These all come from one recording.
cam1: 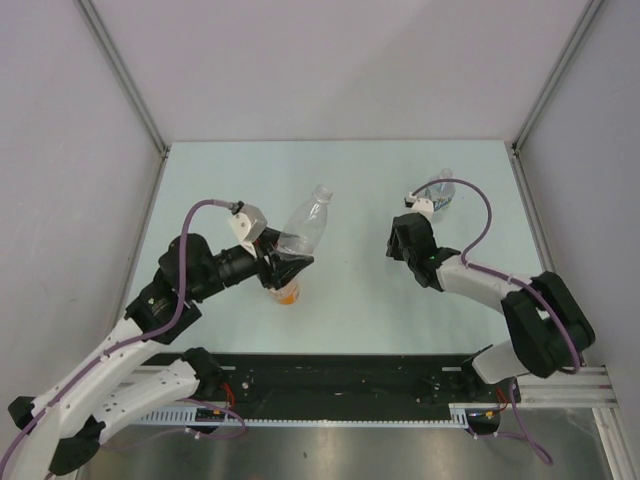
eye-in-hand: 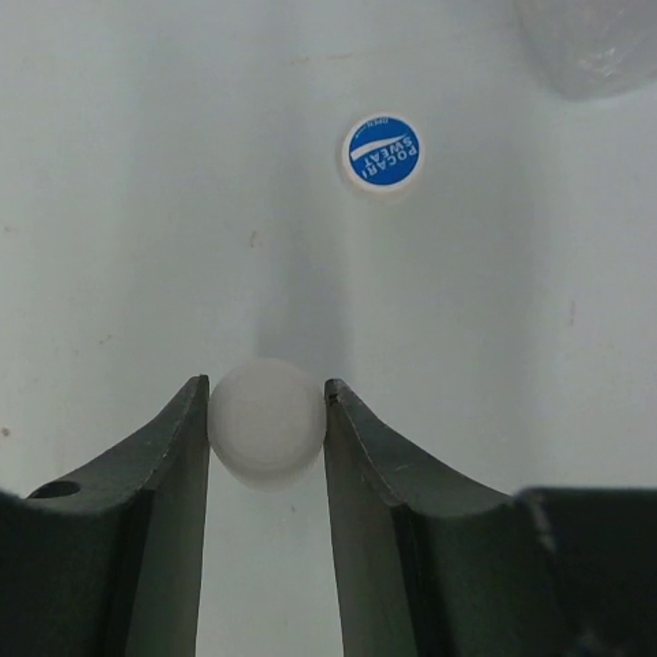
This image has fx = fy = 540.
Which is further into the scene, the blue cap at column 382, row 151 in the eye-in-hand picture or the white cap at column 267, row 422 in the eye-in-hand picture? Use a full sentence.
Measured from the camera, the farther of the blue cap at column 382, row 151 in the eye-in-hand picture and the white cap at column 267, row 422 in the eye-in-hand picture is the blue cap.
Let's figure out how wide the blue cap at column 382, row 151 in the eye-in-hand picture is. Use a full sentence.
From the image, the width of the blue cap at column 382, row 151 in the eye-in-hand picture is estimated at 0.026 m.
